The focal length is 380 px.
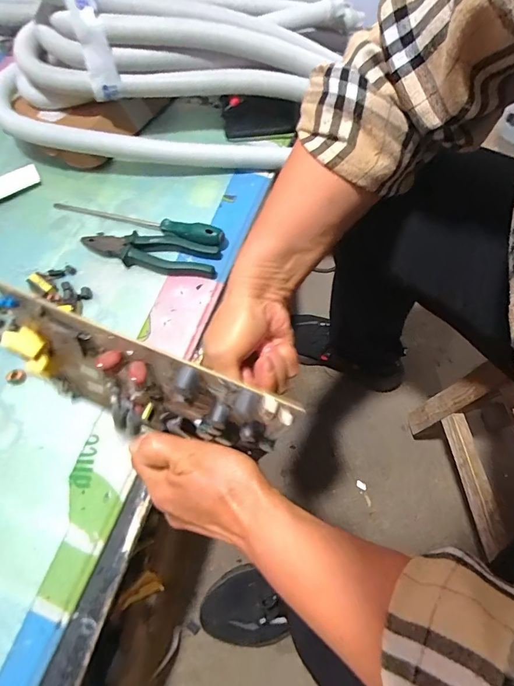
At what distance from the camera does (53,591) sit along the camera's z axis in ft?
1.257

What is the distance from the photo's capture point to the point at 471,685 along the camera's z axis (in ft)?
0.503

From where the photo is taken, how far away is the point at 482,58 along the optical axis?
22.8 centimetres

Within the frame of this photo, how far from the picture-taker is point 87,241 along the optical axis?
0.547m

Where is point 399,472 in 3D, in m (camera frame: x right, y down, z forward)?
(0.250, 0.228, 0.673)

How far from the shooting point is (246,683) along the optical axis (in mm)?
569

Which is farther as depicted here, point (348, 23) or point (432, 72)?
point (348, 23)

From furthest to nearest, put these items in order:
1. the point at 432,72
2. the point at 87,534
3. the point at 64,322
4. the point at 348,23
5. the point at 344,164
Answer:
1. the point at 348,23
2. the point at 87,534
3. the point at 344,164
4. the point at 432,72
5. the point at 64,322

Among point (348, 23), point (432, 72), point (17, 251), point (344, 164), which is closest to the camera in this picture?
point (432, 72)

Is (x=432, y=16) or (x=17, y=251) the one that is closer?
(x=432, y=16)

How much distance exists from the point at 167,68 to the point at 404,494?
0.770 metres

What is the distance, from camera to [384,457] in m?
0.685

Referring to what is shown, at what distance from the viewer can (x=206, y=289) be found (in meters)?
0.521

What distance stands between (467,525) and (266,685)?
0.393 metres

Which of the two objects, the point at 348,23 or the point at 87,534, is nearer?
the point at 87,534

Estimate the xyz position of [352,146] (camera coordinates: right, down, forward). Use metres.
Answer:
(0.071, -0.146, 0.285)

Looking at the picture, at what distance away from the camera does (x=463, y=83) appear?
0.236 meters

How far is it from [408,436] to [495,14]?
0.621 metres

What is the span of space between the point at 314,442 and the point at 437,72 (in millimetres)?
589

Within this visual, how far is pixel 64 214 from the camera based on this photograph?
59.1 centimetres

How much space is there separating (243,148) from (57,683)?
0.682 m

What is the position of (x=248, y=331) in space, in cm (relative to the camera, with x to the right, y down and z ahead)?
(-0.7, -0.9, 30.3)

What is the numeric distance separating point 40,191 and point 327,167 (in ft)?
1.729
